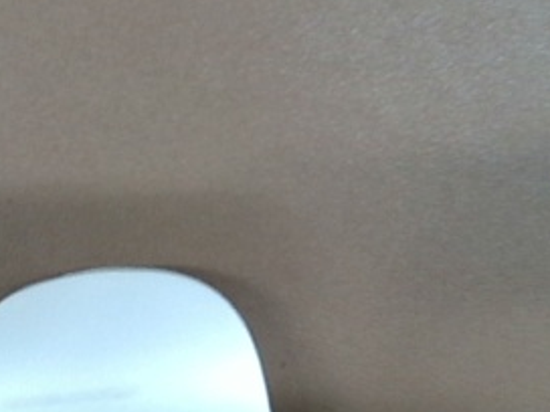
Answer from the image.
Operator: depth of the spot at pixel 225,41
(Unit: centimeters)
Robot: It's 14.8 cm away.
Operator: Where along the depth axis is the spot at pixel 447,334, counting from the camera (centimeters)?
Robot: That's 15.7 cm.
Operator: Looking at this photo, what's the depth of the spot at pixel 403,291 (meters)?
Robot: Maybe 0.156 m.
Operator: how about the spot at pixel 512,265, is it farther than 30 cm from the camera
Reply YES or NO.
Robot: NO
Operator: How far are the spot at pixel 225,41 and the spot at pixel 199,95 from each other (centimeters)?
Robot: 1.2 cm or so.
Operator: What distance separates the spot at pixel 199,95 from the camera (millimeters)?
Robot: Somewhere near 148 mm.
